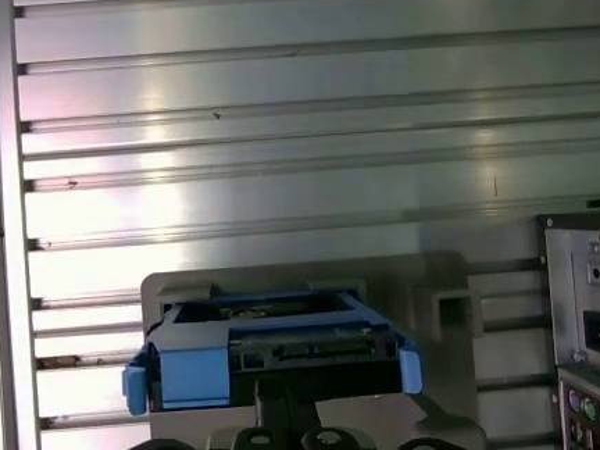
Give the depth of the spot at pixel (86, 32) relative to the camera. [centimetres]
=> About 35.8 cm from the camera.
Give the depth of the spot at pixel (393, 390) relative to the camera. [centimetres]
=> About 22.5 cm from the camera.
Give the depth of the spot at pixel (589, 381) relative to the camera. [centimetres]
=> About 35.6 cm from the camera.
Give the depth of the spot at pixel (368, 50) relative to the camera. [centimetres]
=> About 38.0 cm from the camera.
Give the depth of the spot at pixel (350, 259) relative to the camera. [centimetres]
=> About 37.9 cm from the camera.
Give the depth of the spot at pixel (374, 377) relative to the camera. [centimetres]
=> About 22.5 cm from the camera.
